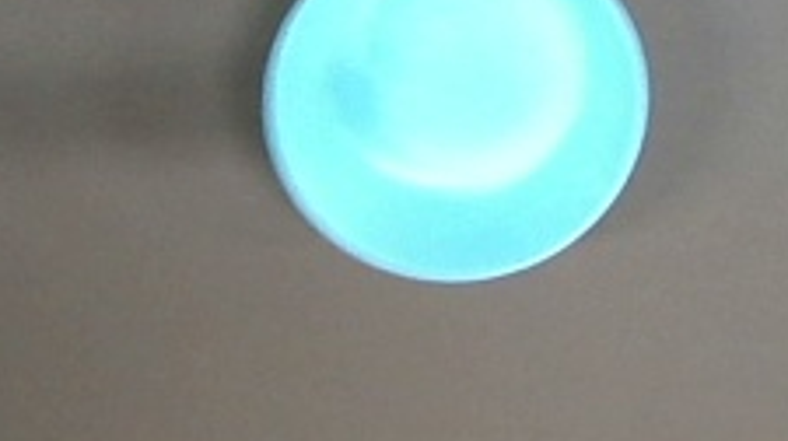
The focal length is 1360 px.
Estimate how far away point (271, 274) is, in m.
0.50
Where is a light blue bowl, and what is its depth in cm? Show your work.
Pixel: (457, 75)
Endpoints: (264, 101), (646, 101)
Size in the image = 646 − 264 = 382 px
Physical size ≈ 12.7 cm
Distance from the camera = focal length × physical size ÷ size in the image = 1360 × 12.7 ÷ 382 = 45.2 cm
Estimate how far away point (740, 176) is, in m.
0.49
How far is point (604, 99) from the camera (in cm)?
45.7
